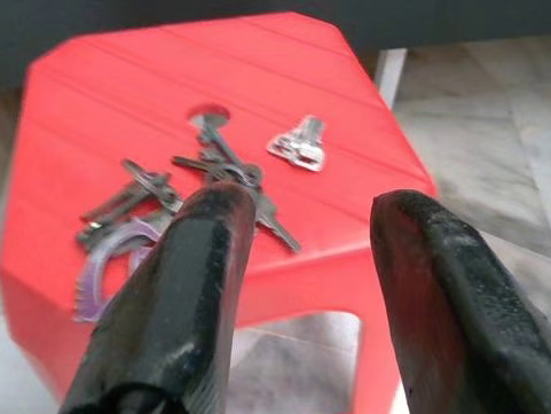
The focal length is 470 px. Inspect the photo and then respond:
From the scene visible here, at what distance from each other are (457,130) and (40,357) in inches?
36.03

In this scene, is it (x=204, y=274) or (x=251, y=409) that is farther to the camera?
(x=251, y=409)

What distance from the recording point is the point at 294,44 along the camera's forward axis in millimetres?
377

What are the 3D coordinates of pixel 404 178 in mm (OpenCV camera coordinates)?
(80, -18, 283)

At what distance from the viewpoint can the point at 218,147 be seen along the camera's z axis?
29.9cm

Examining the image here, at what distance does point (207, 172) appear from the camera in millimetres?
286

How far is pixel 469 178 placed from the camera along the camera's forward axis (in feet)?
2.931

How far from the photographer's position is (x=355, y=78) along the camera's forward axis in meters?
0.347

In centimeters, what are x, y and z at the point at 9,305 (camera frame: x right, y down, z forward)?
(-15.0, 5.5, 26.2)

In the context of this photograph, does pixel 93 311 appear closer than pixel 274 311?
Yes

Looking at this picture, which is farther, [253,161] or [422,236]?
[253,161]

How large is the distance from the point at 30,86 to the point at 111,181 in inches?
5.29

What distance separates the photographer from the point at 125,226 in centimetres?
25.7

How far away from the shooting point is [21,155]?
0.301m

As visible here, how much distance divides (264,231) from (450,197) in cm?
69.5

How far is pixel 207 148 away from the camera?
11.88 inches

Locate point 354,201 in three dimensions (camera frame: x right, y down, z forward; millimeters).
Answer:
(46, -3, 269)

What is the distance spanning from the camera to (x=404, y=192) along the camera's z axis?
0.089 meters

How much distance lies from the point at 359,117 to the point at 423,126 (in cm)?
72.1

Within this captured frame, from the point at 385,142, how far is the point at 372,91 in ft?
0.201

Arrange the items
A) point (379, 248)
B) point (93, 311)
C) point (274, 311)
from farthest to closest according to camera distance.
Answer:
1. point (274, 311)
2. point (93, 311)
3. point (379, 248)

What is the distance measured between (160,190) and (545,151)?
0.918 m

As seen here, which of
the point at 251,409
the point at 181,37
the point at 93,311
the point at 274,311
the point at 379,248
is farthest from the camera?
the point at 251,409
